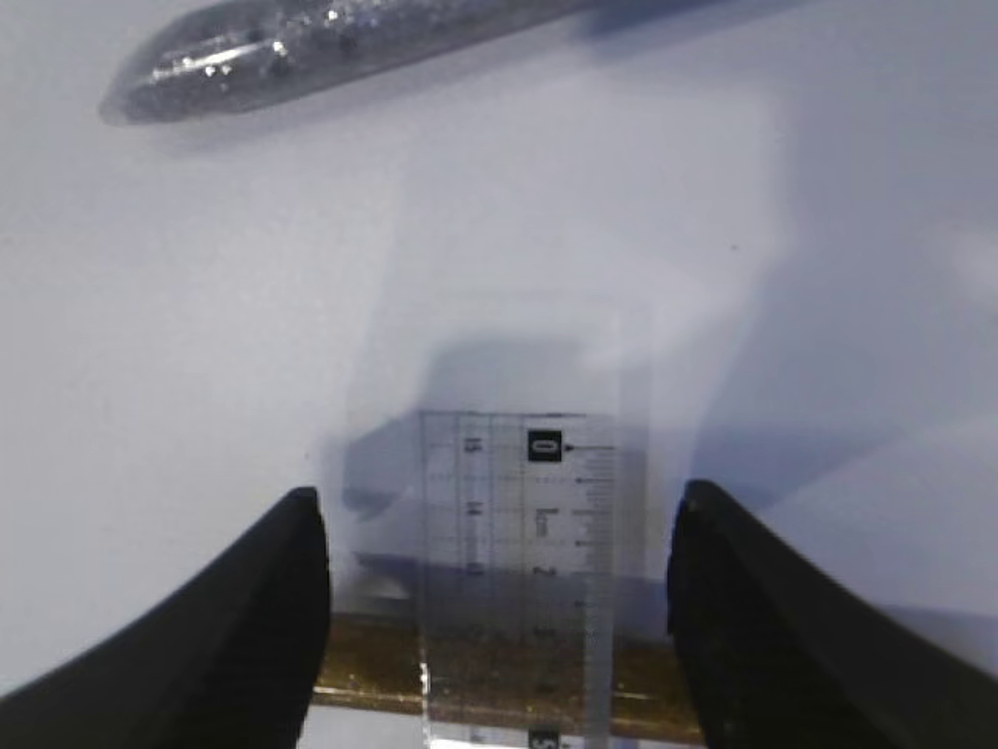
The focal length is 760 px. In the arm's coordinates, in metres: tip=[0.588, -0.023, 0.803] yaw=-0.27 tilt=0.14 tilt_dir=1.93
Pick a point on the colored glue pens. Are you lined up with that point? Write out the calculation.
Colored glue pens: at (470, 663)
Spot straight below the gripper: (494, 505)
Error right in the picture ≈ -0.003 m
Error up in the picture ≈ -0.026 m
Picture right, in the arm's axes = (cos(yaw), sin(yaw)) = (cos(-0.27), sin(-0.27)) = (0.964, -0.267)
Picture up, in the arm's axes = (-sin(yaw), cos(yaw)) = (0.267, 0.964)
Move = error right × picture right + error up × picture up = -0.003 × (0.964, -0.267) + (-0.026) × (0.267, 0.964) = (-0.010, -0.024) m
New position = tip + move = (0.588, -0.023) + (-0.010, -0.024) = (0.578, -0.047) m
Length of the move = √((-0.010)² + (-0.024)²) = 0.026 m
Lined up (within 0.02 m)? 0.026 ≥ 0.02, so no
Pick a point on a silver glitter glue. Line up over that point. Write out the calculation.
Silver glitter glue: at (329, 47)
Spot straight below the gripper: (494, 505)
Error right in the picture ≈ -0.023 m
Error up in the picture ≈ 0.068 m
Picture right, in the arm's axes = (cos(yaw), sin(yaw)) = (cos(-0.27), sin(-0.27)) = (0.964, -0.267)
Picture up, in the arm's axes = (-sin(yaw), cos(yaw)) = (0.267, 0.964)
Move = error right × picture right + error up × picture up = -0.023 × (0.964, -0.267) + 0.068 × (0.267, 0.964) = (-0.004, 0.072) m
New position = tip + move = (0.588, -0.023) + (-0.004, 0.072) = (0.584, 0.049) m
Length of the move = √((-0.004)² + 0.072²) = 0.072 m
Already lined up (within 0.02 m)? 0.072 ≥ 0.02, so no
